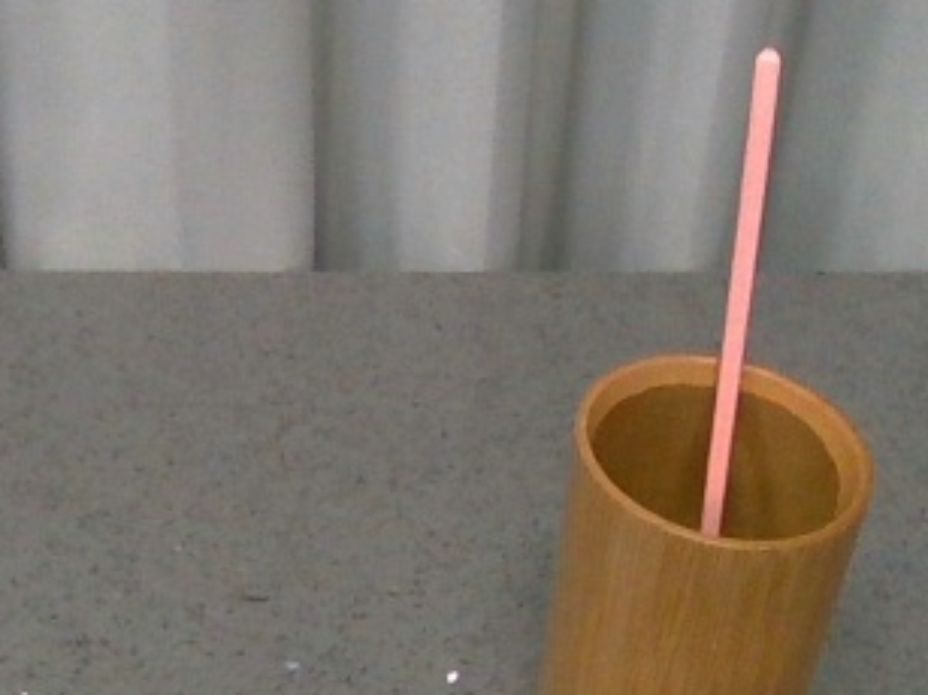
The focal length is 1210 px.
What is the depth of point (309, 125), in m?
0.637
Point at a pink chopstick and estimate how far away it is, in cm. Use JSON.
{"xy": [763, 98], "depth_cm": 35.9}
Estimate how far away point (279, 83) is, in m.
0.610
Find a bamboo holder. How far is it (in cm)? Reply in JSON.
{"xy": [684, 636], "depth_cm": 32.5}
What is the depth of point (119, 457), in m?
0.523
